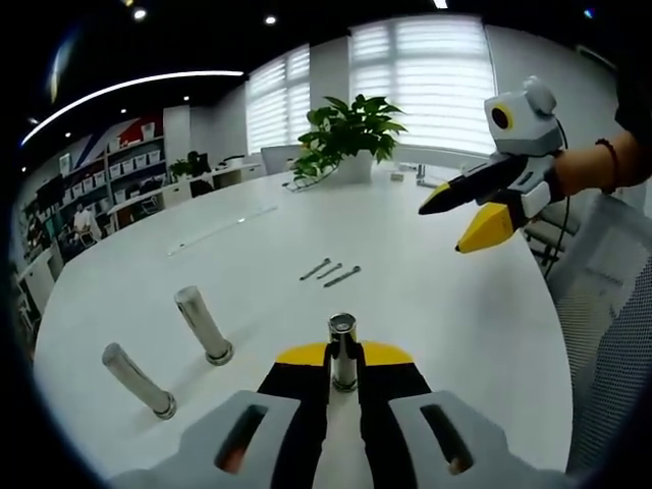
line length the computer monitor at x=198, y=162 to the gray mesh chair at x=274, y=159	239.7 cm
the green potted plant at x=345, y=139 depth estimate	70.8 cm
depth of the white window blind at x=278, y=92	293.9 cm
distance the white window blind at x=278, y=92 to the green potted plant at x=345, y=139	339.6 cm
